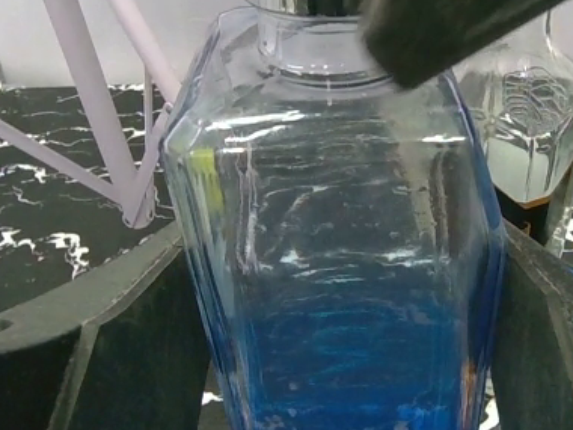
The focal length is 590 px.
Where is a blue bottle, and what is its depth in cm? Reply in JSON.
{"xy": [333, 199], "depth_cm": 9.2}
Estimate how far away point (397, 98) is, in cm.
9.5
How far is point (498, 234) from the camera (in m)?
0.11
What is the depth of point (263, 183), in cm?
9.1
